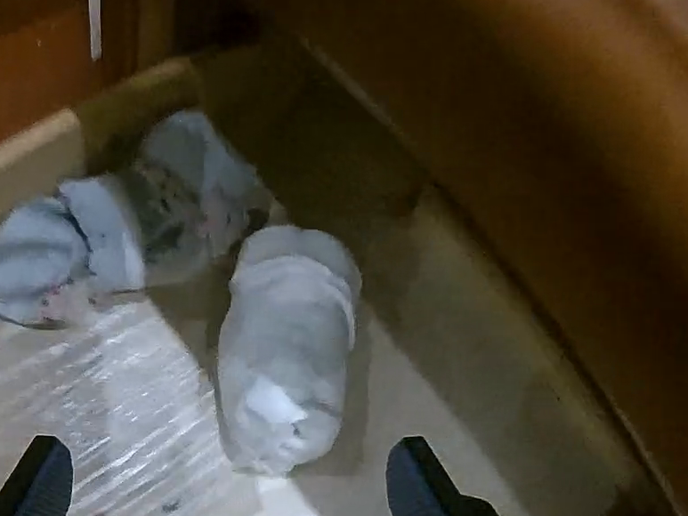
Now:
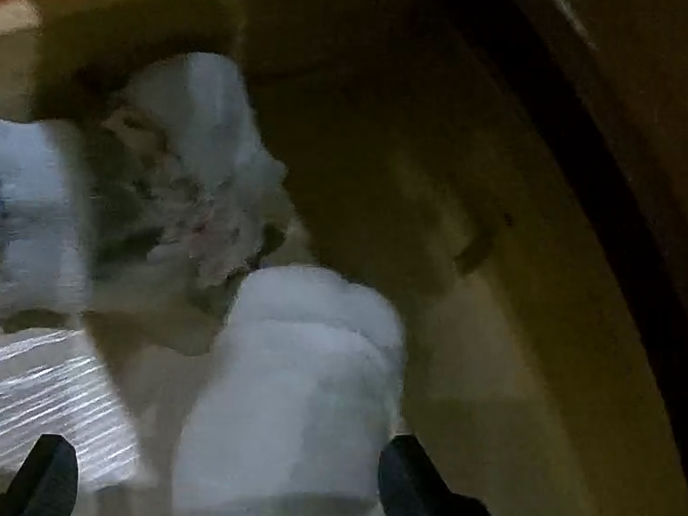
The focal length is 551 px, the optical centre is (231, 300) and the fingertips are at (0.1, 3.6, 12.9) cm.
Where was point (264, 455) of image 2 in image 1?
[269, 352]
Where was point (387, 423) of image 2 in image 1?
[345, 318]
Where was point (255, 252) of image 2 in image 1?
[246, 226]
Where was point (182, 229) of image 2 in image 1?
[194, 223]
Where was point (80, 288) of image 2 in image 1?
[140, 272]
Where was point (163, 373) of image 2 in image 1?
[205, 314]
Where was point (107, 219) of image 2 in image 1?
[147, 226]
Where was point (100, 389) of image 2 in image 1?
[167, 334]
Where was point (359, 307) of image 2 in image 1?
[313, 244]
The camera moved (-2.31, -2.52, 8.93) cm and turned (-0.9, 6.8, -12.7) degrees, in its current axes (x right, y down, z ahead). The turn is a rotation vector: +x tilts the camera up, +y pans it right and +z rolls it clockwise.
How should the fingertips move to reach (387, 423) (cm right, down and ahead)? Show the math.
Match in image 1: (345, 318)
Lens distortion: small
Without the rotation = (345, 318) rotated by (0.9, -6.8, 12.7) degrees = (273, 326)
Shift in x = 273 - 387 = -114 px
Pixels from centre = 273 - 231 = 42 px
Depth = (focal length * move right - pixels from centre * move ahead) / shift = (551 * (-2.31) - 42 * 8.93) / (-114) = (-1272.81 - 375.06) / (-114) = -1647.87 / (-114) = 14.5 cm
Right of the camera: about 4.3 cm
Down from the camera: about 3.4 cm
From the fingertips = (right, down, depth) - fingertips = (4.3, 3.4, 14.5) - (0.1, 3.6, 12.9) = (4.2, -0.2, 1.6) cm
Would the fingertips close on that exact spot? maybe
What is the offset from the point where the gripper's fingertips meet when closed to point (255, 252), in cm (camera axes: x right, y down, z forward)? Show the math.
Match in image 1: (246, 226)
Lens distortion: small
Without the rotation = (246, 226) rotated by (0.9, -6.8, 12.7) degrees = (198, 215)
Shift in x = 198 - 255 = -57 px
Pixels from centre = 198 - 231 = -33 px
Depth = (focal length * move right - pixels from centre * move ahead) / shift = (551 * (-2.31) - (-33) * 8.93) / (-57) = (-1272.81 - (-294.69)) / (-57) = -978.12 / (-57) = 17.2 cm
Right of the camera = (x - centre x) * depth / focal length = (255 - 231) * 17.2 / 551 = 0.7 cm
Down from the camera = (y - centre y) * depth / focal length = (252 - 300) * 17.2 / 551 = -1.5 cm
From the fingertips = (right, down, depth) - fingertips = (0.7, -1.5, 17.2) - (0.1, 3.6, 12.9) = (0.6, -5.1, 4.3) cm
Would the fingertips close on that exact spot? no
